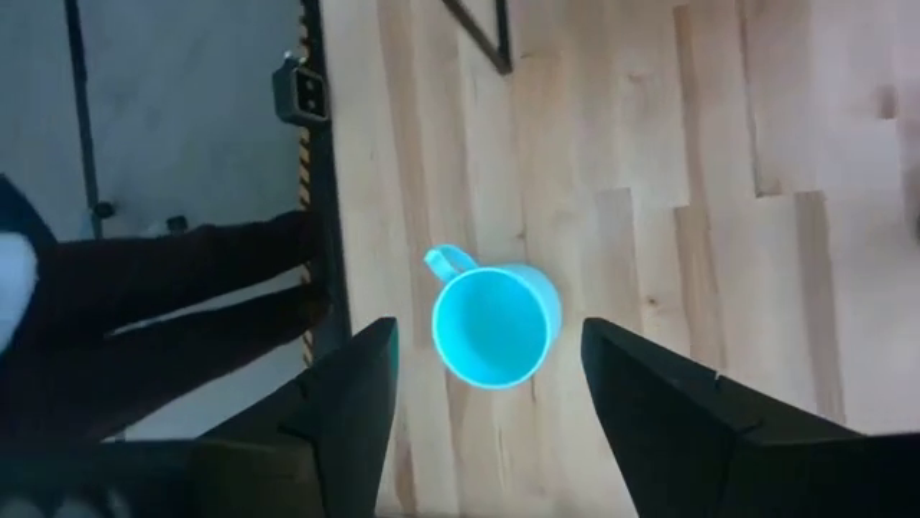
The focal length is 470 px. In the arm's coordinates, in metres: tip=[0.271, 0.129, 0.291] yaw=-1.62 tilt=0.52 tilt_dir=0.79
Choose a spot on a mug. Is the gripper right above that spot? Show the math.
Mug: pixel (495, 324)
Going straight down, the gripper lands at: (614, 273)
Offset right in the picture: about -0.098 m
Offset up in the picture: about -0.046 m
Picture right, in the arm's axes = (cos(yaw), sin(yaw)) = (cos(-1.62), sin(-1.62)) = (-0.049, -0.999)
Picture up, in the arm's axes = (-sin(yaw), cos(yaw)) = (0.999, -0.049)
Move = offset right * picture right + offset up * picture up = -0.098 * (-0.049, -0.999) + (-0.046) * (0.999, -0.049) = (-0.041, 0.100) m
New position = tip + move = (0.271, 0.129) + (-0.041, 0.100) = (0.230, 0.229) m
Distance to move = sqrt((-0.041)^2 + 0.100^2) = 0.108 m
Lined up (within 0.02 m)? 0.108 >= 0.02, so no
